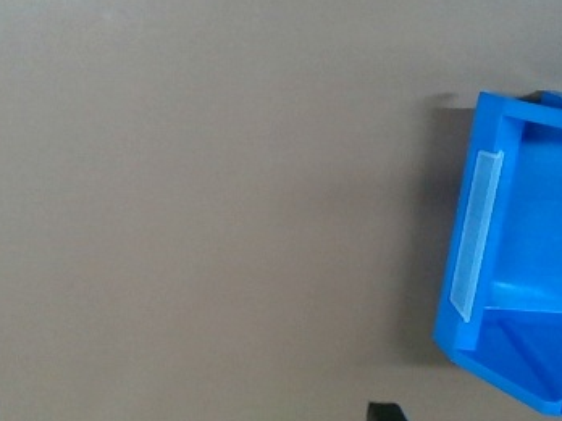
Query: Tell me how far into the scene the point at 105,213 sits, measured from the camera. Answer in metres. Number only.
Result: 0.610
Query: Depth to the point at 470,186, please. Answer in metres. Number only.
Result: 0.571
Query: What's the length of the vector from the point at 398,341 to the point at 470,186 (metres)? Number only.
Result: 0.191
